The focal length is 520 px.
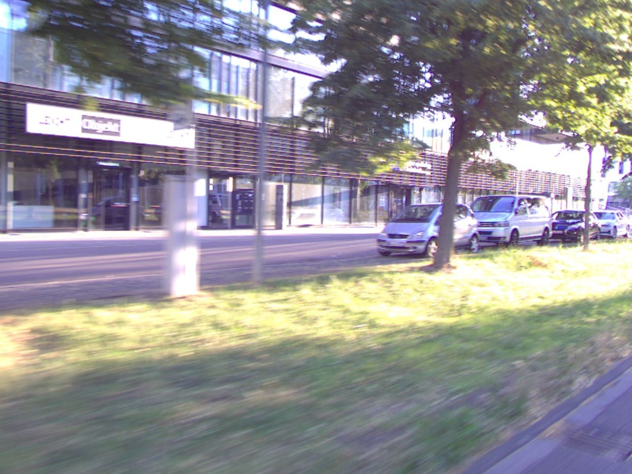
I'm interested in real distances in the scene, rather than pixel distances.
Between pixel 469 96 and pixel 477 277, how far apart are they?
12.3 feet

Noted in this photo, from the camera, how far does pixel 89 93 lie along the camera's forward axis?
7835 millimetres

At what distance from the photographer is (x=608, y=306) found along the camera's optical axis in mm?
7930

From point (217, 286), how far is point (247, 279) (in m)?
0.95

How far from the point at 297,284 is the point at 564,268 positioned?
23.5ft

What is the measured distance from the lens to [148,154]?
2048 cm

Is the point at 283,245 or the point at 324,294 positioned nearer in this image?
the point at 324,294

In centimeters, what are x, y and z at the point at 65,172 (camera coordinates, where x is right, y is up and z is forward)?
(-1252, 308, 2454)

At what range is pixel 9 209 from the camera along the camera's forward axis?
1689cm

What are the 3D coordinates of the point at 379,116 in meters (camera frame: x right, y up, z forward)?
(1.07, 2.03, 9.32)

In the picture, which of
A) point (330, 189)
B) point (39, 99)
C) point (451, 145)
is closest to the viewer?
point (451, 145)

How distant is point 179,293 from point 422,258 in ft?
25.7

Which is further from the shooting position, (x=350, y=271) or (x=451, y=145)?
(x=451, y=145)

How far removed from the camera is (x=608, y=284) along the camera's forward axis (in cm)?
1024

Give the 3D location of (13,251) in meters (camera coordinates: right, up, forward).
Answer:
(-7.81, -0.39, 12.58)

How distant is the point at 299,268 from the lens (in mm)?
11932

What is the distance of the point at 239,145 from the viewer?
24.3 metres

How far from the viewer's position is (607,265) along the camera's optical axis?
1300 cm

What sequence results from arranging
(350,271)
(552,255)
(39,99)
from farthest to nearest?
(39,99), (552,255), (350,271)

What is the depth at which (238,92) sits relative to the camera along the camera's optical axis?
5537 millimetres

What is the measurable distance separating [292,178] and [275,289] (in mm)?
22380

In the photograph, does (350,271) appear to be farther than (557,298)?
Yes

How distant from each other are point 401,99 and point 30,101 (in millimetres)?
12579
